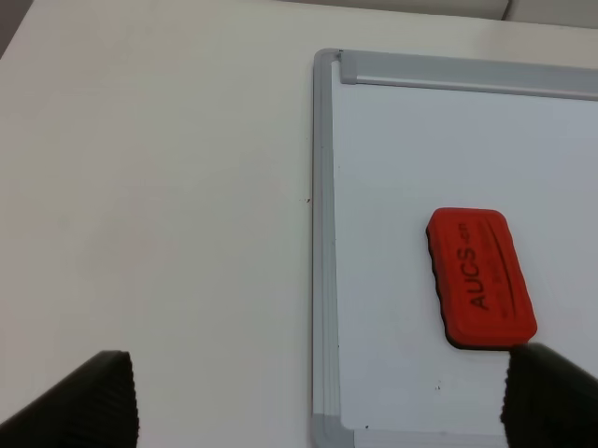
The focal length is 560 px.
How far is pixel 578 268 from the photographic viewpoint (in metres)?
0.452

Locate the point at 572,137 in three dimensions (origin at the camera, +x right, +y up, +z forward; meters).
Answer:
(0.256, 0.086, 0.546)

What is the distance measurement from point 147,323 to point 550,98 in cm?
44.9

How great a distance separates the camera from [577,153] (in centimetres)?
53.4

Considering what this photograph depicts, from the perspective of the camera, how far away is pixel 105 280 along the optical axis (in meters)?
0.405

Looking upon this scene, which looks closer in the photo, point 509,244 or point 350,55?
point 509,244

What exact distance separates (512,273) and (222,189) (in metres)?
0.235

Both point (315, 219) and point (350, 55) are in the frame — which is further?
point (350, 55)

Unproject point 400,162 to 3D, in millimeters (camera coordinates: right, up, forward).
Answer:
(86, 57, 504)

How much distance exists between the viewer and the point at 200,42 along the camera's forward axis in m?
0.581

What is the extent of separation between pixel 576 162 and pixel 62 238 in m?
0.447

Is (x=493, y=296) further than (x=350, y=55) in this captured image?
No

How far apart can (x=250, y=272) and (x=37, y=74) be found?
0.291 metres

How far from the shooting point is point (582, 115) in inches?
22.36

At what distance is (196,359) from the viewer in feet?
1.232

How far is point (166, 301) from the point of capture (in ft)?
1.311

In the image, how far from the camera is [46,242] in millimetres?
420

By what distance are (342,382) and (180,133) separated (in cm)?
26.1

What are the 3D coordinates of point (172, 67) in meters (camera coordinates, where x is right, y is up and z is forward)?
(-0.127, 0.155, 0.552)

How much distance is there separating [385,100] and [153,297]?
29.6 centimetres

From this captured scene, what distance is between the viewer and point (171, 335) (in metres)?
0.384
